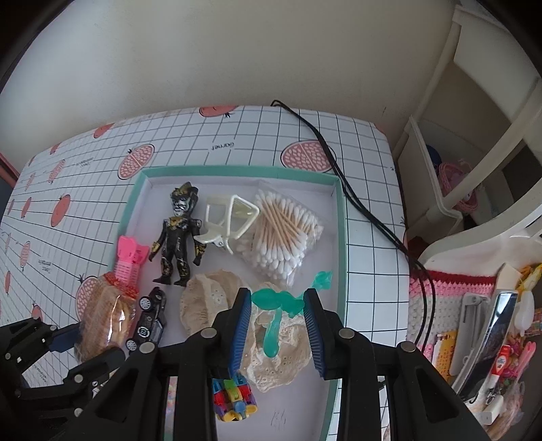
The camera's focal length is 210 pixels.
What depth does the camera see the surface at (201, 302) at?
Around 0.166 meters
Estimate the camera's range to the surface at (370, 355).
Around 0.063 meters
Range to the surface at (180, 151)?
Around 0.251 meters
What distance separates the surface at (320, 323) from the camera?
Around 0.087 meters
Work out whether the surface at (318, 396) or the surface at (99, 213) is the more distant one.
The surface at (99, 213)
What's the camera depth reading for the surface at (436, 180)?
Around 0.221 meters
